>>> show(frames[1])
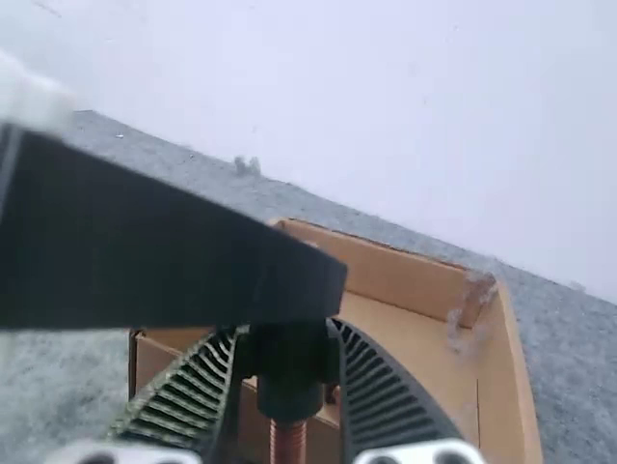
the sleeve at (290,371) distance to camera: 0.111 m
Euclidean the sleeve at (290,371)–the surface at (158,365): 0.103 m
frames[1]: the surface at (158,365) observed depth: 0.190 m
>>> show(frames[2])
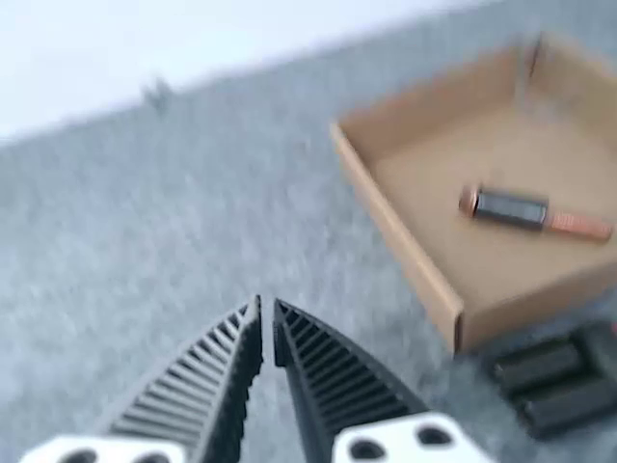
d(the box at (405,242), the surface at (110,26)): 0.381 m
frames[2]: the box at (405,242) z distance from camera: 0.214 m
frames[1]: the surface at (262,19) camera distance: 0.474 m
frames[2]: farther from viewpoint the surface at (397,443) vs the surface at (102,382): the surface at (102,382)
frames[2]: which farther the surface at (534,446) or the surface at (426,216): the surface at (426,216)
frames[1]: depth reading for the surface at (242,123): 0.534 m
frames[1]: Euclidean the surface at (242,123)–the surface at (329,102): 0.119 m
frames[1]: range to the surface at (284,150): 0.522 m
